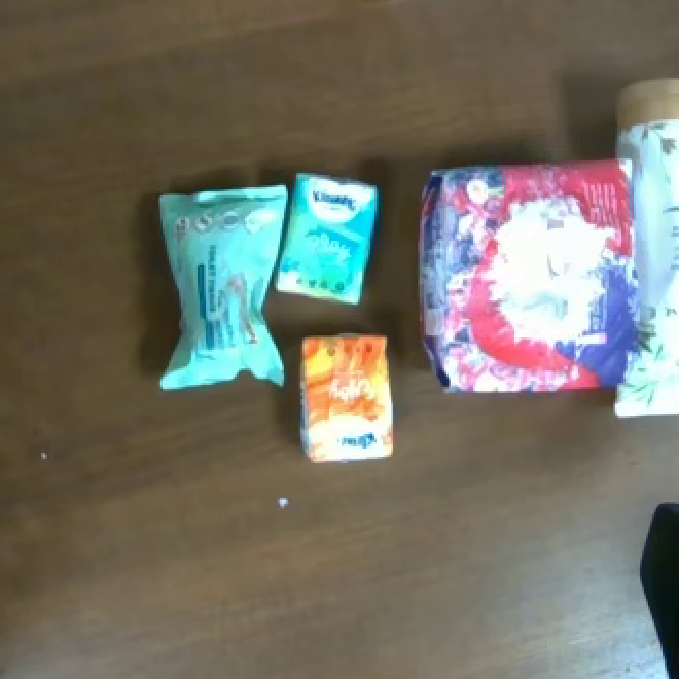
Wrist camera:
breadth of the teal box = 5 centimetres
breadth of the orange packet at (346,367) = 5 centimetres
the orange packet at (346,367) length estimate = 7 centimetres
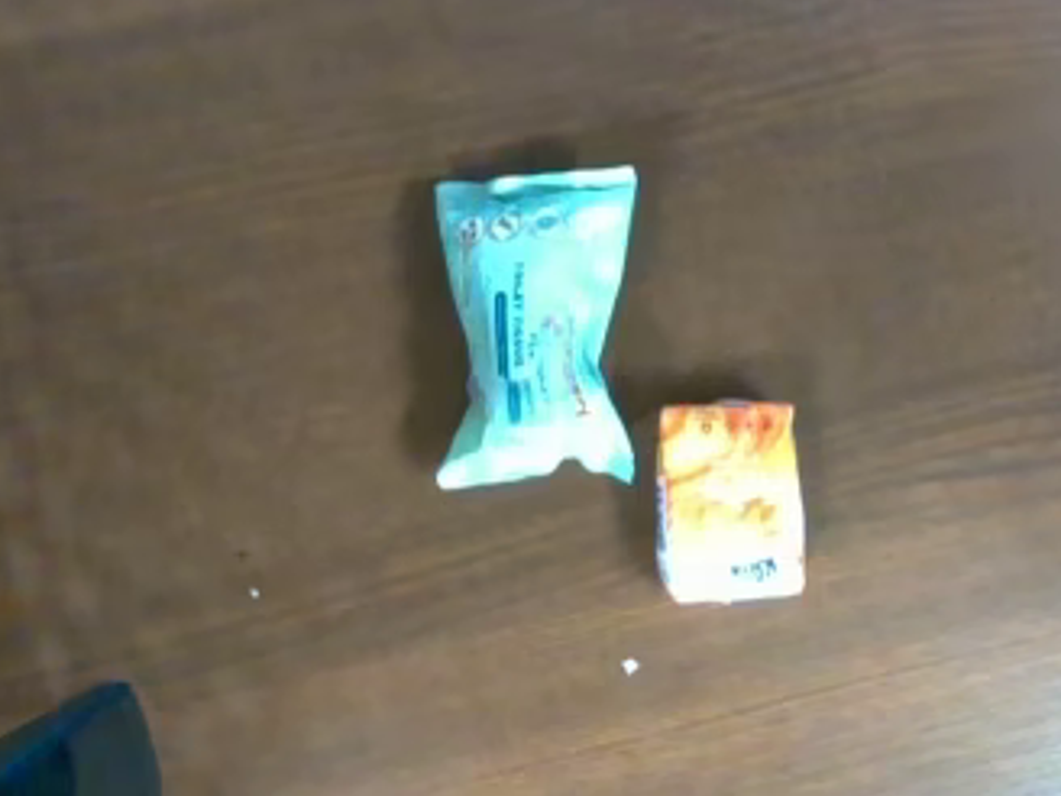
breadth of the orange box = 5 centimetres
